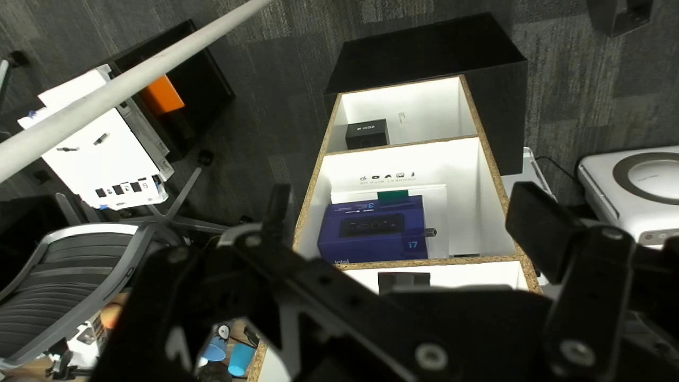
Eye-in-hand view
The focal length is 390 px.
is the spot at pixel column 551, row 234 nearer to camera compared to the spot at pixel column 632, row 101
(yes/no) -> Yes
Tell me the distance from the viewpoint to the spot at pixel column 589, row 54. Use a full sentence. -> From the viewpoint of this photo, the spot at pixel column 589, row 54 is 1.28 m away.
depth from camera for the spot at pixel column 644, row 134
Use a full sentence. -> The spot at pixel column 644, row 134 is at a depth of 1.38 m.
